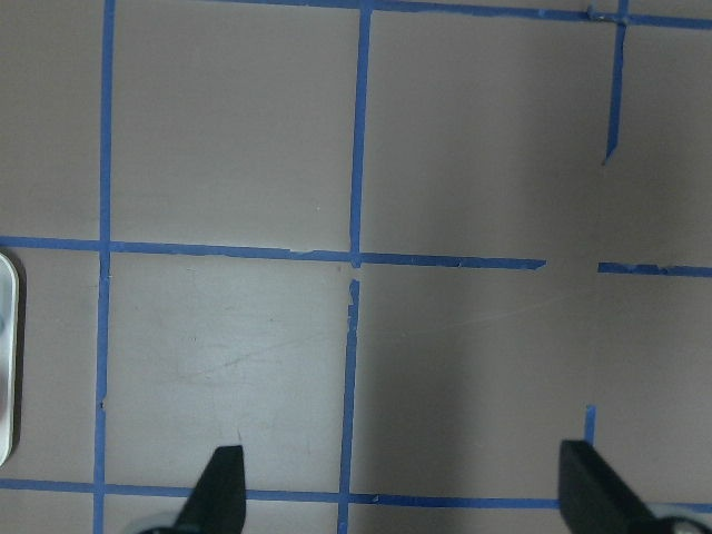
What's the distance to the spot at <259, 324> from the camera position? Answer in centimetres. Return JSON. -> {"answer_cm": 50.1}
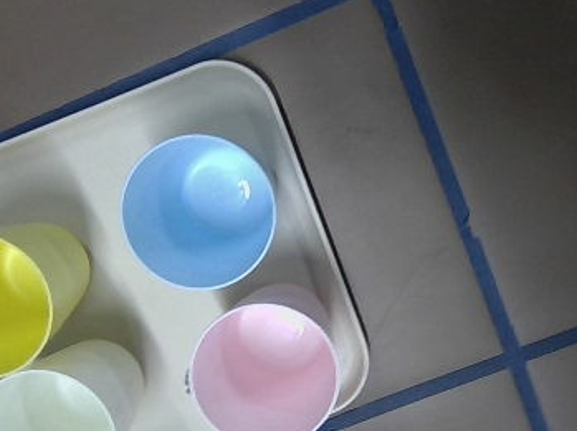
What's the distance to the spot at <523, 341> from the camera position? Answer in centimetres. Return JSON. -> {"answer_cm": 45.8}
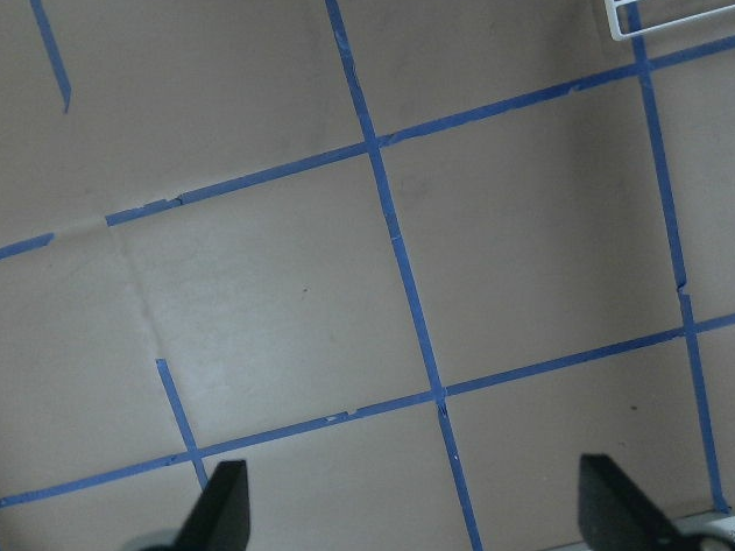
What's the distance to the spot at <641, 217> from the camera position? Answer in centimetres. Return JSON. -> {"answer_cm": 47.8}
